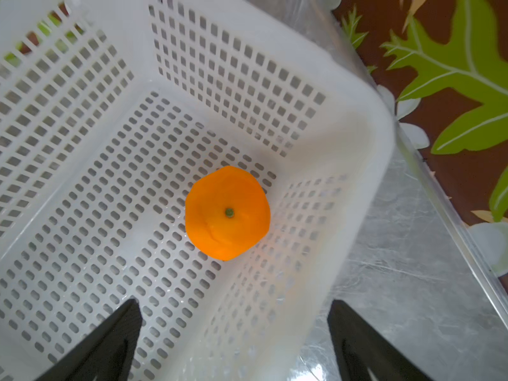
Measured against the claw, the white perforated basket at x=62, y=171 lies left.
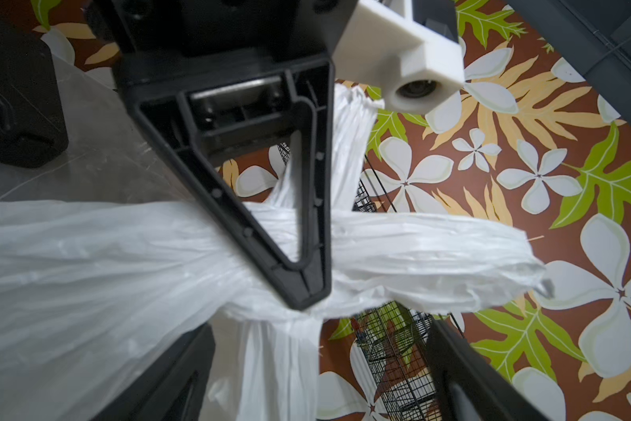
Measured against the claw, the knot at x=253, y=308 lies left.
